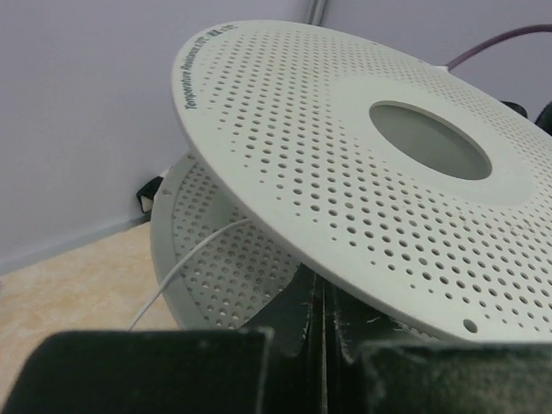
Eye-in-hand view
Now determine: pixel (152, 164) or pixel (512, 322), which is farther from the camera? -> pixel (152, 164)
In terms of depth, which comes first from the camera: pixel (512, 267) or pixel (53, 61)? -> pixel (512, 267)
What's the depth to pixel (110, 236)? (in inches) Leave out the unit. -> 27.5
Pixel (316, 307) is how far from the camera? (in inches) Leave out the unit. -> 3.7
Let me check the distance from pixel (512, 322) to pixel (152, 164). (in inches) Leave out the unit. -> 27.9
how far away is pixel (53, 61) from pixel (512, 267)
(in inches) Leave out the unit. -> 22.8
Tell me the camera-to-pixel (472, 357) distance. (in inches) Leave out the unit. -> 1.2
